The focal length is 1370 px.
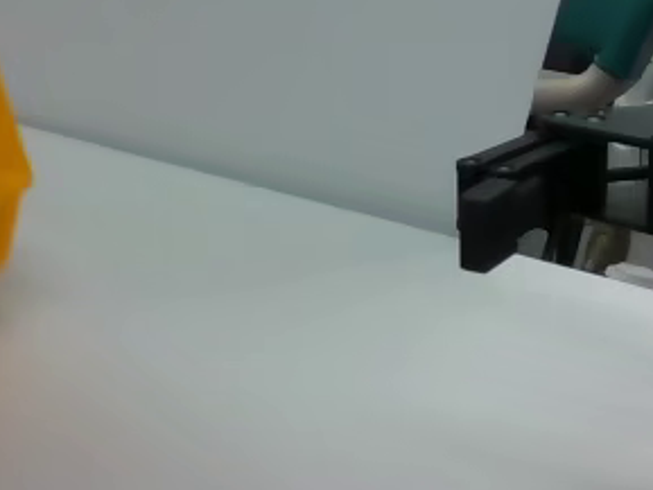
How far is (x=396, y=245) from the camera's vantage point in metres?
0.772

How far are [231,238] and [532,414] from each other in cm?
20.0

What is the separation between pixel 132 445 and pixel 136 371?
64 millimetres

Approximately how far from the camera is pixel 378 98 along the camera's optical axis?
814mm

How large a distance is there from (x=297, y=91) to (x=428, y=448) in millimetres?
343

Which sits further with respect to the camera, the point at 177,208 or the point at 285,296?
the point at 177,208

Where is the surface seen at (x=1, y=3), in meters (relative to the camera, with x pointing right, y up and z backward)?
(-0.200, 0.149, -0.828)

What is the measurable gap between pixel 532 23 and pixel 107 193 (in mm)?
260

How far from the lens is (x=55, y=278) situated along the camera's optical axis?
59.8cm

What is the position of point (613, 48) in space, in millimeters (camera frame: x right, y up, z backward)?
(318, 220, -1566)

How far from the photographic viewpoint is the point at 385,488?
1.582ft

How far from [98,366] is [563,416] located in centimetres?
19.5

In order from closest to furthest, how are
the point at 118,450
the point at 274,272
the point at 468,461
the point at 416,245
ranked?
the point at 118,450, the point at 468,461, the point at 274,272, the point at 416,245

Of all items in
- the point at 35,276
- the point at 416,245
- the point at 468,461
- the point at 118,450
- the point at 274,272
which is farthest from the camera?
the point at 416,245

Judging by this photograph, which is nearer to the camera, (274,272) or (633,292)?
(274,272)

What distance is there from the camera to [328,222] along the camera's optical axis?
781mm

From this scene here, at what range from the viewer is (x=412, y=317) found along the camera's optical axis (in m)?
0.662

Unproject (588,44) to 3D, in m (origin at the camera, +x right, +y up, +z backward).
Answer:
(0.328, 0.255, -1.766)

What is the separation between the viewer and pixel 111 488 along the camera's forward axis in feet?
1.429

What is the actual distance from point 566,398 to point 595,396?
18 mm

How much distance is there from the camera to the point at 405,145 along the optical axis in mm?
820

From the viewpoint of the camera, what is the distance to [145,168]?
0.804 meters
